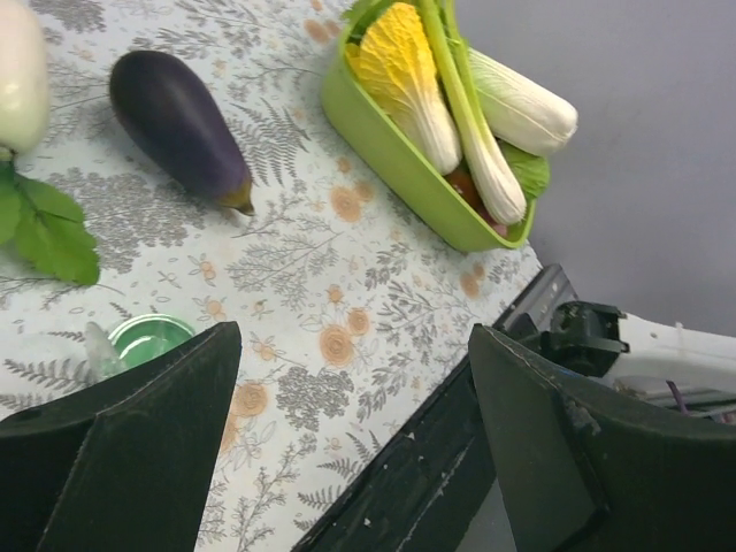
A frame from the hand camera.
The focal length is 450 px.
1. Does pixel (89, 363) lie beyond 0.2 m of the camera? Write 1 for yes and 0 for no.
1
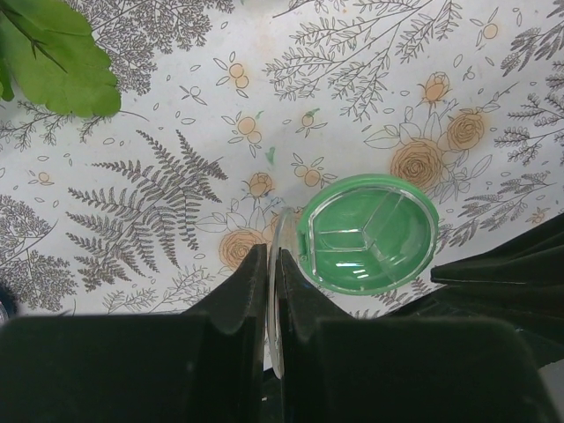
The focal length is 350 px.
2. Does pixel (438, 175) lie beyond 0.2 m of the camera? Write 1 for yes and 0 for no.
1
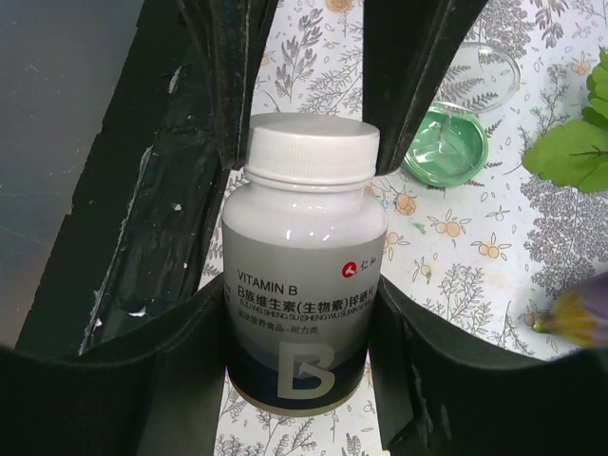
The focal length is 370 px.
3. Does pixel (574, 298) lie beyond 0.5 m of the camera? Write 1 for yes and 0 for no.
0
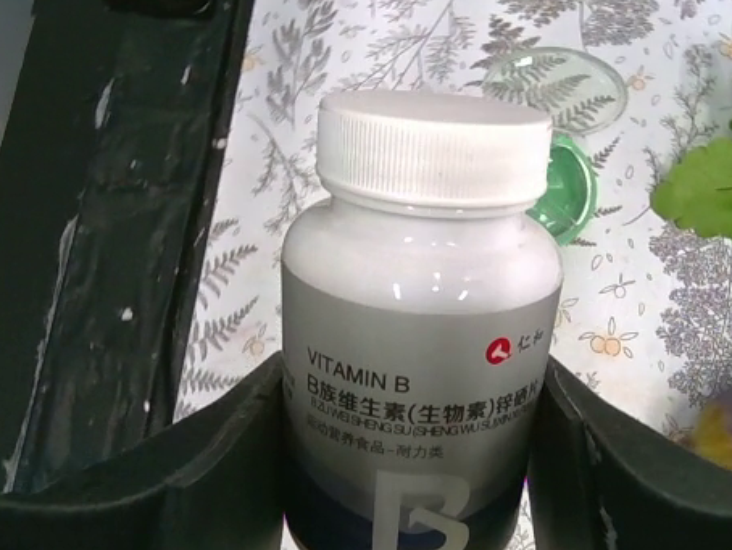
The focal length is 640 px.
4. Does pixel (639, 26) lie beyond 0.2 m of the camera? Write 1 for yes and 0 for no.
1
